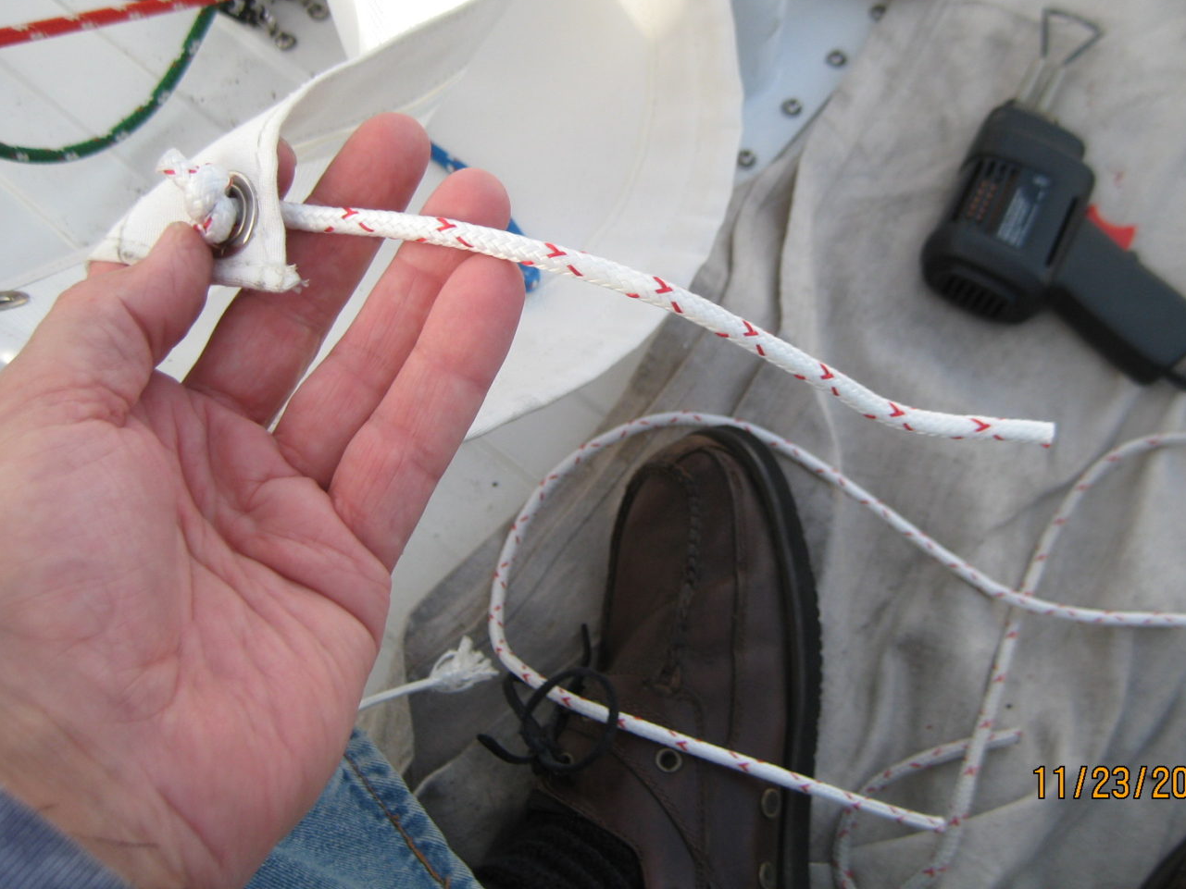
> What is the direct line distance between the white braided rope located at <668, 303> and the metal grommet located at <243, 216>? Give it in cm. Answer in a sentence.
Between the white braided rope located at <668, 303> and the metal grommet located at <243, 216>, the distance is 11.1cm.
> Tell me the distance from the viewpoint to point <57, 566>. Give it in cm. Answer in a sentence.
From the look of it, point <57, 566> is 21.3cm from the camera.
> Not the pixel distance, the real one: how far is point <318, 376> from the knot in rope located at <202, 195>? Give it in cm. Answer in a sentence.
Point <318, 376> and the knot in rope located at <202, 195> are 6.7cm apart.
